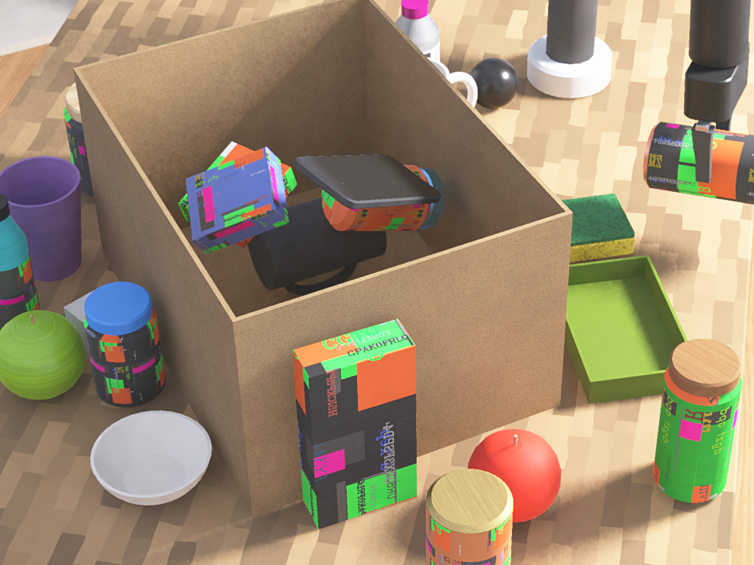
Q: Give the depth of the bowl at (151, 457) relative to the camera.
a: 1.49 metres
b: 0.82 metres
c: 2.73 metres
A: a
Q: need distance the jar at (697, 420) to the tray at (620, 328)
a: 0.12 metres
b: 0.08 metres
c: 0.25 metres
d: 0.17 metres
A: c
Q: which is deeper the tray at (620, 328) or the jar at (697, 420)
a: the tray
b: the jar
A: a
Q: How much distance separates the camera from the point at (572, 252)?
a: 1.68 metres
b: 1.00 metres
c: 4.81 metres
d: 2.85 metres
A: a
